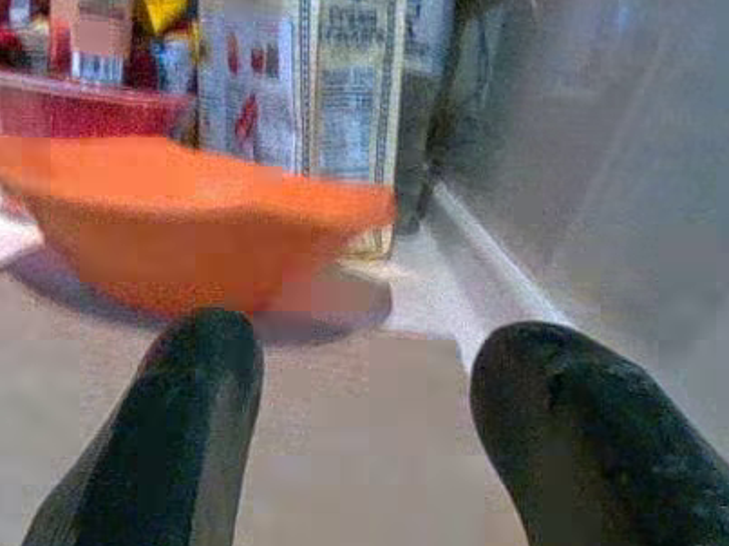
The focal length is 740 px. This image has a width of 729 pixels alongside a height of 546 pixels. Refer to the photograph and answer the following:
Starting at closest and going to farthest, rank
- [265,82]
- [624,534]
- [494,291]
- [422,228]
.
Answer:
[624,534] < [494,291] < [265,82] < [422,228]

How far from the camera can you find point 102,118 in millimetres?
407

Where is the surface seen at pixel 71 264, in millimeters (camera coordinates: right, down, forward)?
(-121, -3, 292)

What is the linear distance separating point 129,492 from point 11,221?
16.37 inches

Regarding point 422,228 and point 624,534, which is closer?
point 624,534

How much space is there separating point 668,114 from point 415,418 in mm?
125

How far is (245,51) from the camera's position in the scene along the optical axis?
454 mm

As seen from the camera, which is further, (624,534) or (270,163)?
(270,163)

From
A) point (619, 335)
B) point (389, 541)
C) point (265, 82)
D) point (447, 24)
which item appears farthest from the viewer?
point (447, 24)

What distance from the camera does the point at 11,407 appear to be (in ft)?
0.691

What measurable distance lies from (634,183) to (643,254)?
26 millimetres

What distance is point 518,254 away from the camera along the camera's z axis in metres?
0.363

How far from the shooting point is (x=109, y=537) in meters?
0.057

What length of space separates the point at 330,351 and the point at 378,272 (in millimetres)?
153

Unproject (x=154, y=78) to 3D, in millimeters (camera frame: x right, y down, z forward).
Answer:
(-145, -134, 500)

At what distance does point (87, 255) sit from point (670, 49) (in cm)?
21.2

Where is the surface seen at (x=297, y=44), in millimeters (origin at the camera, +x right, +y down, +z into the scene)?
(-38, -129, 416)

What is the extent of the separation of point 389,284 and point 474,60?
0.218m

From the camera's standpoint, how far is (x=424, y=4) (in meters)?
0.504

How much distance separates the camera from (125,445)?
0.215ft

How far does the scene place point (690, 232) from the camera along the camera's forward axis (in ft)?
0.645

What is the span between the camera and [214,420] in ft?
0.235
